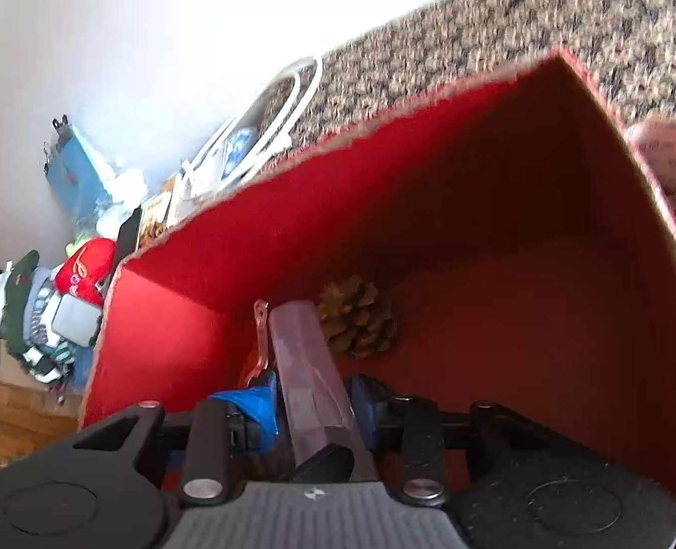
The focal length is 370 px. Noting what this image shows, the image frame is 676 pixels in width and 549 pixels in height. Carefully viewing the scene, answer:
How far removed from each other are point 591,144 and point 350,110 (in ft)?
0.99

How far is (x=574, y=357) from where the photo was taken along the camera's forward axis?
5.76 inches

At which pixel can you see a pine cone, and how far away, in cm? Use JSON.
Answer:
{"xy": [357, 321], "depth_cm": 21.7}

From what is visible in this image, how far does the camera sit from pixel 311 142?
39.1 cm

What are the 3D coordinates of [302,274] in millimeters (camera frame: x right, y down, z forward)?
(-22, 0, 234)

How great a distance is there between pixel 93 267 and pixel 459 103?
67.9cm

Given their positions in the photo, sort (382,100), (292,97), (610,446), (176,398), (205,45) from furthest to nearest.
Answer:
(205,45) → (292,97) → (382,100) → (176,398) → (610,446)

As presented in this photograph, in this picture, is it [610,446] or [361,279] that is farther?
[361,279]

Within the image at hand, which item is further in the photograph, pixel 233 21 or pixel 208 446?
pixel 233 21

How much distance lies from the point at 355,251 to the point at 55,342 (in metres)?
0.66

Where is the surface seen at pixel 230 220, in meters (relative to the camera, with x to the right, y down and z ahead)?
(-0.057, -0.029, 0.192)

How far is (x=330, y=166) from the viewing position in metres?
0.16

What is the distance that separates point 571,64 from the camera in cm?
9.2

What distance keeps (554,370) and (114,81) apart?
734mm

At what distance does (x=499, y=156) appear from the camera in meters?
0.14

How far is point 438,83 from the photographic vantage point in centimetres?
31.1

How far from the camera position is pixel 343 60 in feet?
1.44

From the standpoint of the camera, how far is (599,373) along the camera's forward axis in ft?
0.44
